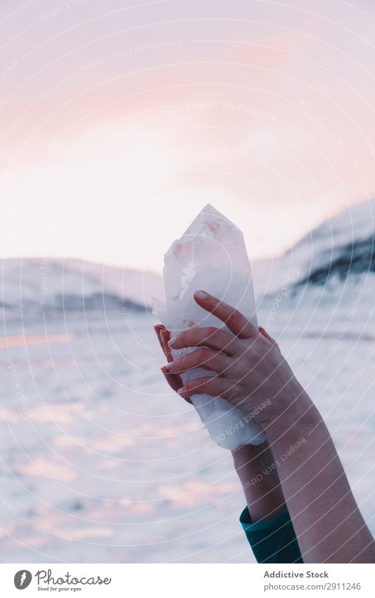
the clear quartz crystal at (181, 311) span across - 113 millimetres.
the clear quartz crystal at (181, 311) distance from viewpoint - 1062 millimetres.
